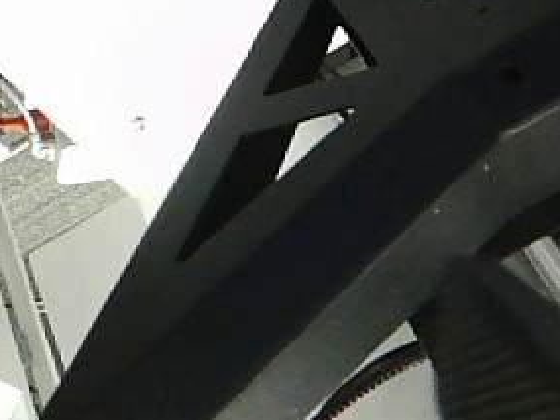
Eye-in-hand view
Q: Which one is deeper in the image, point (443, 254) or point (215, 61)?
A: point (215, 61)
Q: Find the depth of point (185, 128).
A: roughly 51.6 cm
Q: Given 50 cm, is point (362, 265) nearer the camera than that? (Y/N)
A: Y
